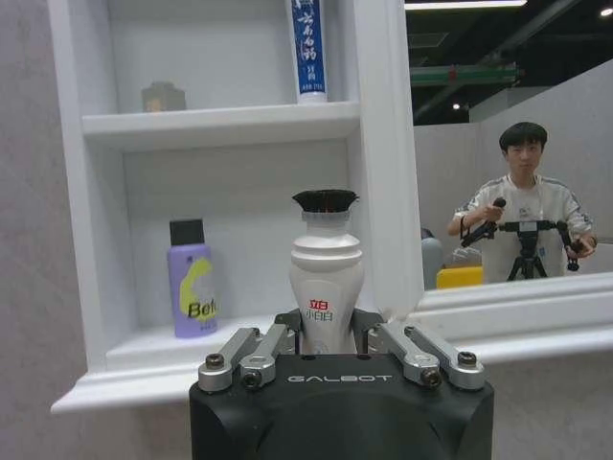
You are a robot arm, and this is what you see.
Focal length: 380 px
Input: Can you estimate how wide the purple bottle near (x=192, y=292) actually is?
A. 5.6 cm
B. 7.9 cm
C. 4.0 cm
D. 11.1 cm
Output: C. 4.0 cm
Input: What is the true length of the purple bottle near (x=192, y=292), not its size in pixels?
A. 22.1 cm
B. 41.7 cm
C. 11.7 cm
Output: C. 11.7 cm
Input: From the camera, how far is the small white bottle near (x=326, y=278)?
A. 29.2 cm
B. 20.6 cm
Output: B. 20.6 cm
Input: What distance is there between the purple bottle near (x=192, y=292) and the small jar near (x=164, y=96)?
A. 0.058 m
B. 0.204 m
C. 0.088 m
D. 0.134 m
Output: B. 0.204 m
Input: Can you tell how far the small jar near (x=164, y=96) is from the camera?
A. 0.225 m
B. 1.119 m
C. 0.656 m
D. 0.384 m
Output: D. 0.384 m
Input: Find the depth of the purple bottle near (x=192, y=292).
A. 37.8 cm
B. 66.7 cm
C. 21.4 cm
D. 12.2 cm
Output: A. 37.8 cm
